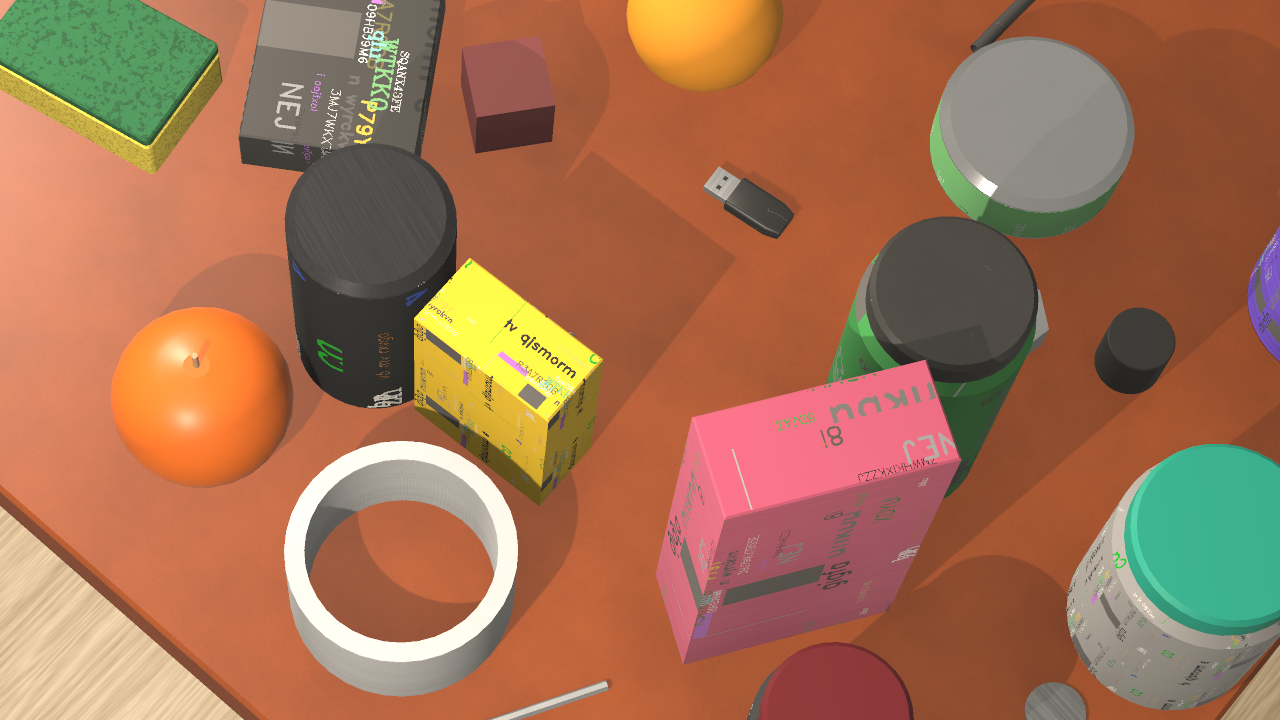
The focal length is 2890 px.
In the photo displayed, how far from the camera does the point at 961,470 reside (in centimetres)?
117.7

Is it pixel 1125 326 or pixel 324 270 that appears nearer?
pixel 324 270

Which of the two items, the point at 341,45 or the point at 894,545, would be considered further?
the point at 341,45

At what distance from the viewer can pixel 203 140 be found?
1251mm

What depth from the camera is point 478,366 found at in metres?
1.115

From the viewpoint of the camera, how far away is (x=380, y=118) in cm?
123.0

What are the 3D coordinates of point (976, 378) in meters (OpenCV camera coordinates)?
(0.125, 0.007, 1.077)

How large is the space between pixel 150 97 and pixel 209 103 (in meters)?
0.043

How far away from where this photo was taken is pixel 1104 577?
112.4 cm

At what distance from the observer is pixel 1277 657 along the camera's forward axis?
213.4 cm

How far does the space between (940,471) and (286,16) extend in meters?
0.385

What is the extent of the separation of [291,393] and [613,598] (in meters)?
0.156

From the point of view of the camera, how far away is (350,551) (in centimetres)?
118.4

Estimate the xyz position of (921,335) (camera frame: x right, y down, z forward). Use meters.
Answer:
(0.104, -0.009, 1.070)

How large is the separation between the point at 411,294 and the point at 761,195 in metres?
0.206

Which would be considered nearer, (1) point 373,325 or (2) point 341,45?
(1) point 373,325

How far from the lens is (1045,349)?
1.240 m
